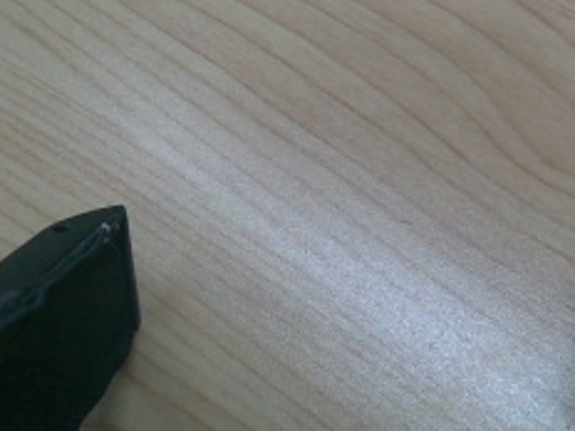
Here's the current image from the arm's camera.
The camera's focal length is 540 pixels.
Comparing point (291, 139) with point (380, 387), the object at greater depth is point (291, 139).
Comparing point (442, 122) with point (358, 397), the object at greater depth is point (442, 122).
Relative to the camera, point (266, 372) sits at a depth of 9.5 centimetres.
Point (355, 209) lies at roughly 10.6 centimetres from the camera.
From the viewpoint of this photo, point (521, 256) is 9.9 centimetres away.
